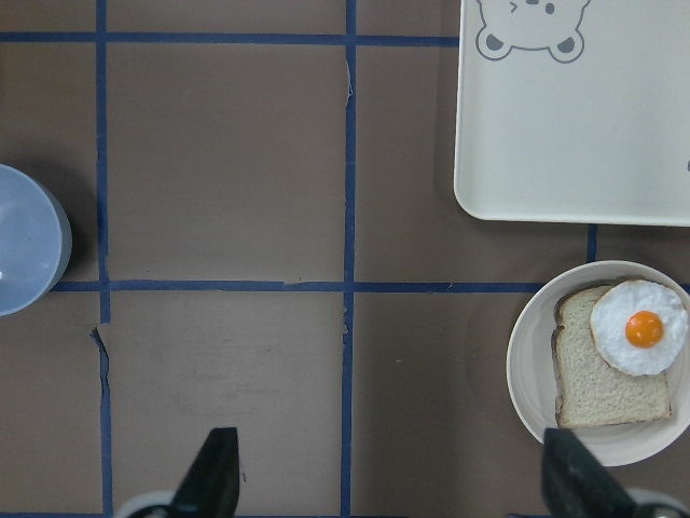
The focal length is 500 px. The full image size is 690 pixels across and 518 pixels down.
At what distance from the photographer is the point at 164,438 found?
499 mm

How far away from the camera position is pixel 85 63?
0.479 metres

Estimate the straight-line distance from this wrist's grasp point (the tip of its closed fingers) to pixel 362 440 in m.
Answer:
0.363

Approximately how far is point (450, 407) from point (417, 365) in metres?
0.054

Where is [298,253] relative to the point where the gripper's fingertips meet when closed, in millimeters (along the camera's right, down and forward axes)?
(-61, -65, 331)

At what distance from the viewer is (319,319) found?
49.5 centimetres

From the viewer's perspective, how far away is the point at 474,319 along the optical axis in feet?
1.630

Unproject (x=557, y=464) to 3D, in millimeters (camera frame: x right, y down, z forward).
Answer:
(57, 55, 135)

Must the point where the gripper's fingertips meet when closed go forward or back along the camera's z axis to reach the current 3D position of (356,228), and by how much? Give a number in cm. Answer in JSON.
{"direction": "forward", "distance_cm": 33.0}

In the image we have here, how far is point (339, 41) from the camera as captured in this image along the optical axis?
1.578 ft

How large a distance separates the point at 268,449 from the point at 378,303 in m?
0.183

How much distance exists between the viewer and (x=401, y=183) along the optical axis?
48.9 cm

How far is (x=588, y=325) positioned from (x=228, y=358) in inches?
13.84

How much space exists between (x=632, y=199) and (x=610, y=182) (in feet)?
0.088

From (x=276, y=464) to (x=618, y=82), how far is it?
1.655 feet

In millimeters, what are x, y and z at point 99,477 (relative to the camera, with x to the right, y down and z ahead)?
(-249, 217, 500)

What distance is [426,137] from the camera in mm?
486

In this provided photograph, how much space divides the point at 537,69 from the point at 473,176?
119 millimetres

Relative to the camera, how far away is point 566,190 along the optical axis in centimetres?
48.9

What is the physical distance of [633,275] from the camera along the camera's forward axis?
1.577 feet

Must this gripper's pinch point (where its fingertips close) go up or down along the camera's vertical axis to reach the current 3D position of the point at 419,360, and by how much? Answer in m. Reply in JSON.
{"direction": "down", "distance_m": 0.042}

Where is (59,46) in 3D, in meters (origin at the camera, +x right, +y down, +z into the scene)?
(-0.276, -0.205, 0.478)
